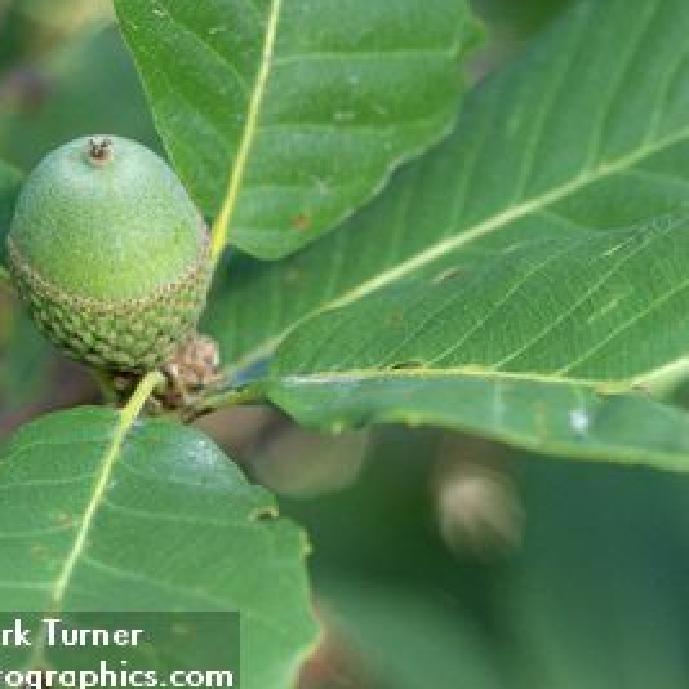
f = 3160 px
Of the green acorn at (109, 254) and the surface at (42, 122), the one farther from the camera is the surface at (42, 122).
Given the surface at (228, 290) and the surface at (174, 455), the farther one from the lens is the surface at (228, 290).
The depth at the surface at (210, 179) is 12.5 inches.
The straight-line distance between the green acorn at (109, 254) and the surface at (210, 179) is 1.1 inches.
The segment joining the surface at (174, 455) and the surface at (228, 290) has a length of 2.1 inches.
